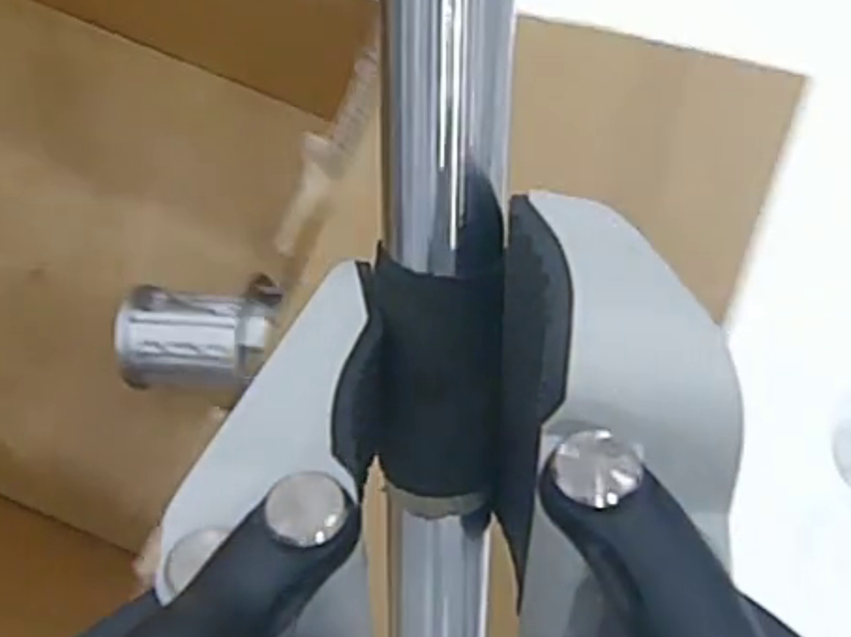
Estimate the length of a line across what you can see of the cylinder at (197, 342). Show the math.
Actual size ≈ 4.0 cm
Endpoints: (197, 392), (199, 292)
Apparent size = √((199 - 197)² + (392 - 292)²) = 100 px
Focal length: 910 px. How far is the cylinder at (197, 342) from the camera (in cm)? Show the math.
Depth = focal length · actual size / apparent size = 910 · 4.0 / 100 = 36.4 cm
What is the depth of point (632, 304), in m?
0.10
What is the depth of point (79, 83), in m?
0.43
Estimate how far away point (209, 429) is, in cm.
40.5
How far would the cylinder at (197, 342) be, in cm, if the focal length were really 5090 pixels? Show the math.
Depth = focal length · actual size / apparent size = 5090 · 4.0 / 100 = 203.6 cm
